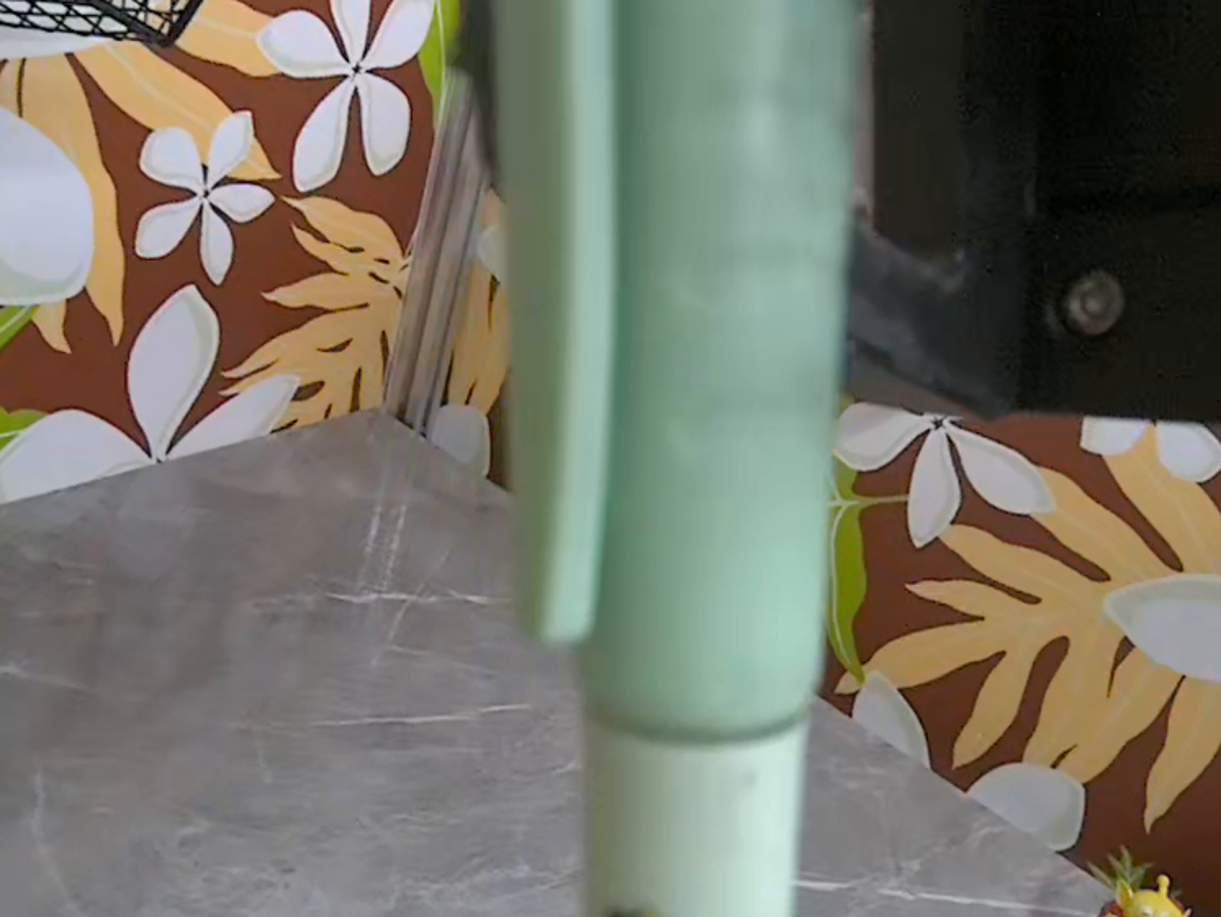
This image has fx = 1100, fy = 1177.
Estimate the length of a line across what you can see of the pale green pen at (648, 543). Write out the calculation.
Real span ≈ 1.5 cm
Edges: (520, 538), (826, 551)
Span in the image = sqrt((826 - 520)^2 + (551 - 538)^2) = 306 px
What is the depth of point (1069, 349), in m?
0.122
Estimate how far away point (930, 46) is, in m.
0.109
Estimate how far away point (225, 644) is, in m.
0.575
